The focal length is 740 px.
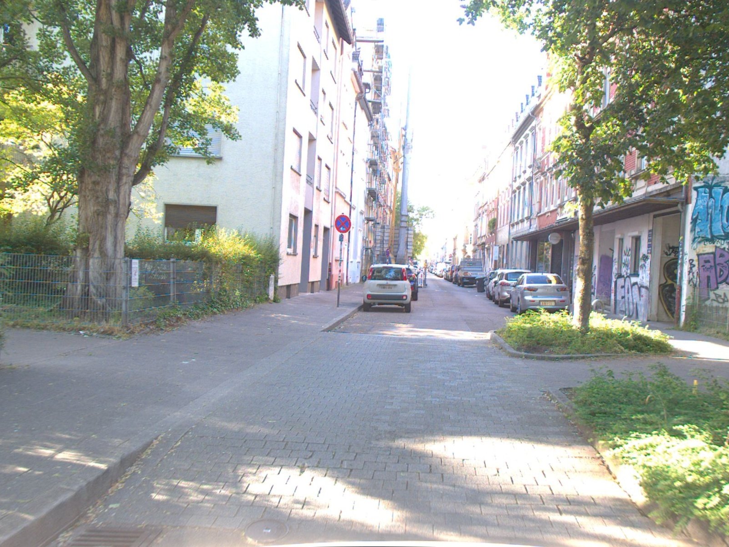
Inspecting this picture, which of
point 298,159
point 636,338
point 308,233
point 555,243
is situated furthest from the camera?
point 555,243

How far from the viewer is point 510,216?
62600 mm

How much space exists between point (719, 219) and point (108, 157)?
16.2m

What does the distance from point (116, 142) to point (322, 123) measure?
18714mm

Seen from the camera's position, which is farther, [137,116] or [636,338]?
[137,116]

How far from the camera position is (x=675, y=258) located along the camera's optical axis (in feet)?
77.9

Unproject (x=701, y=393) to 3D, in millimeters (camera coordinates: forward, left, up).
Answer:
(6312, -2900, -984)

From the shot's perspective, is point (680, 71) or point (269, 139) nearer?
point (680, 71)

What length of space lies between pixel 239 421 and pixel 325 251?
99.0 feet

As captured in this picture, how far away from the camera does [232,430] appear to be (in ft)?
20.1

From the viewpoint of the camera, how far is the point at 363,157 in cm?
5138

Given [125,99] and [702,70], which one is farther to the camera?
[125,99]

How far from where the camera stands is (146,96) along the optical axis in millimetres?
15883

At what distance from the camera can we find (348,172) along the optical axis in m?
43.8

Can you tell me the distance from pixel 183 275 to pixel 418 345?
5437 millimetres

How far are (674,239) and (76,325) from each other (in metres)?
19.0

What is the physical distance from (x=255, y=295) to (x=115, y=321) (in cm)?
902

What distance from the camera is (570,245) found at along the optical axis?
36379 millimetres

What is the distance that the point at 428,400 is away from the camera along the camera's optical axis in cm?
767

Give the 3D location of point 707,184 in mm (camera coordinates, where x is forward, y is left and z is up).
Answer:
(20483, -9602, 2374)

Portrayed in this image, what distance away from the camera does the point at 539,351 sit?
41.7ft

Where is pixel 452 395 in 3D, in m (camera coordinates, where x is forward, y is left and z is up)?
(7.96, -0.95, -1.26)

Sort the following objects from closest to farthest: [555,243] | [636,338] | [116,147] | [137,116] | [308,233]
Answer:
[116,147]
[636,338]
[137,116]
[308,233]
[555,243]
